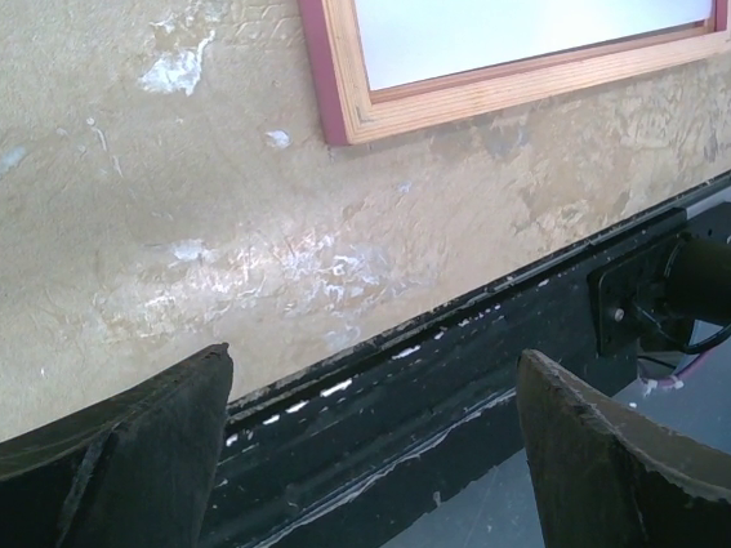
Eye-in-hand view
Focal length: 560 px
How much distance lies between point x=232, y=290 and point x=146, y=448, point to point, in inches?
5.9
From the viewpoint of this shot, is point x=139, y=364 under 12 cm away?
no
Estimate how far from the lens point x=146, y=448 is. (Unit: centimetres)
9.8
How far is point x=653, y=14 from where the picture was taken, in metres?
0.353
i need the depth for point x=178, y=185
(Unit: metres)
0.223
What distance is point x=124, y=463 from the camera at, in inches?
3.5
